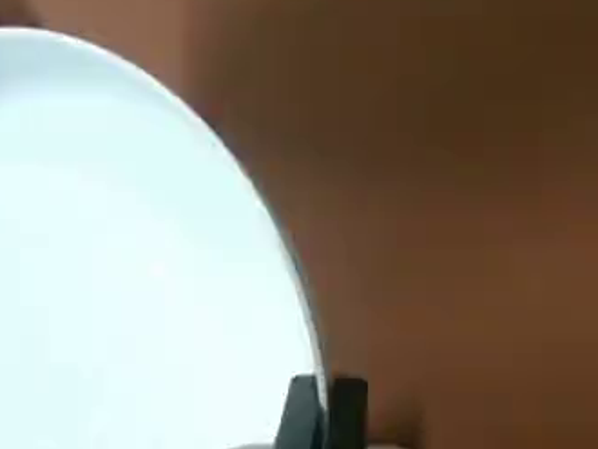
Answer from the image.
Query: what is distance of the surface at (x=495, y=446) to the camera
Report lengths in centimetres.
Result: 41.4 cm
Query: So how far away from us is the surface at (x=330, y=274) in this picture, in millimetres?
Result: 374 mm
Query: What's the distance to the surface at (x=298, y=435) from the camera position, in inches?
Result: 4.9 in
